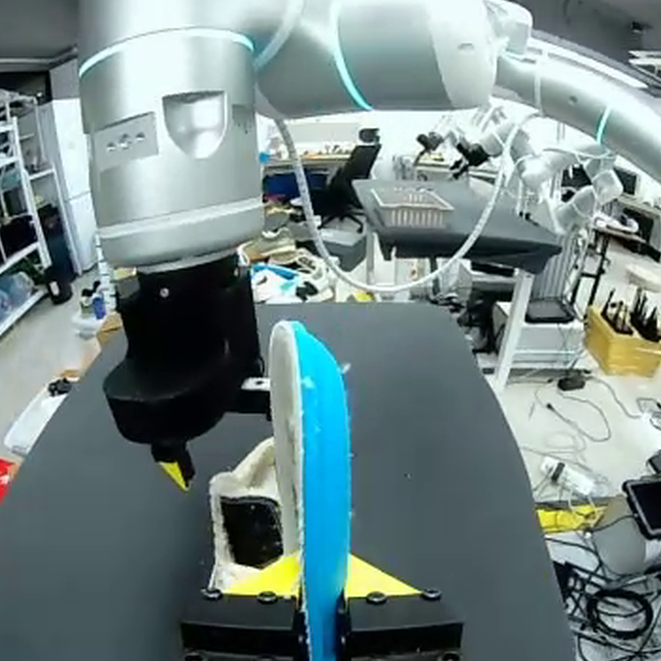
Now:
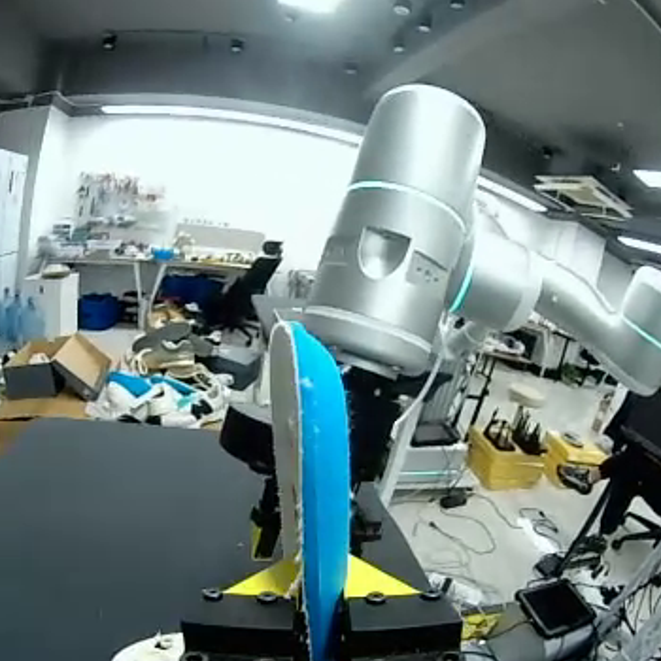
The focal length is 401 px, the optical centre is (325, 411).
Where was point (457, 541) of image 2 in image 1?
[574, 425]
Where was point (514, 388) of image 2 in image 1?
[631, 269]
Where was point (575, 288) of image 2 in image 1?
[659, 131]
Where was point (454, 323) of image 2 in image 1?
[561, 197]
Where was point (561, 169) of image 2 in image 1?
[654, 43]
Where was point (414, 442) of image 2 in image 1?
[529, 319]
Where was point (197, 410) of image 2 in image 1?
[302, 292]
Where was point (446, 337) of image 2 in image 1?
[555, 210]
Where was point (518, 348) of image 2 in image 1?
[631, 226]
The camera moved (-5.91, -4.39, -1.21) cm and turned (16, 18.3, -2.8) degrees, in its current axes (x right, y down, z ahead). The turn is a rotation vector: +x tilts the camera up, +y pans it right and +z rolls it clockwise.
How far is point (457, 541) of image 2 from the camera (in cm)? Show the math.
Match in image 1: (574, 425)
Lens distortion: too large to triangulate
Depth by eye ≈ 178.0 cm
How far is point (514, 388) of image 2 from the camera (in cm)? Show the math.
Match in image 1: (631, 269)
Lens distortion: too large to triangulate
Depth by eye ≈ 295.9 cm
